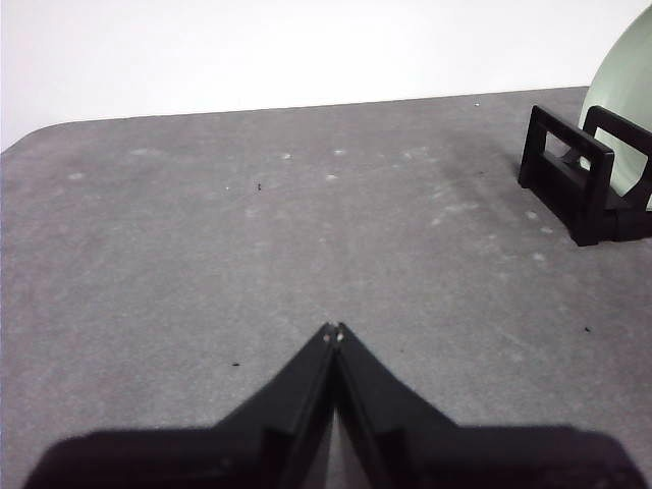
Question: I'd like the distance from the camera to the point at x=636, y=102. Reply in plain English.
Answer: 16.9 inches, roughly.

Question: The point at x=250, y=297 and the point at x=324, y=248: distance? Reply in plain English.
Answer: Approximately 3.1 inches.

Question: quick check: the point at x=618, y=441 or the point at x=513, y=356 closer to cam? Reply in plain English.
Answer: Should be the point at x=618, y=441.

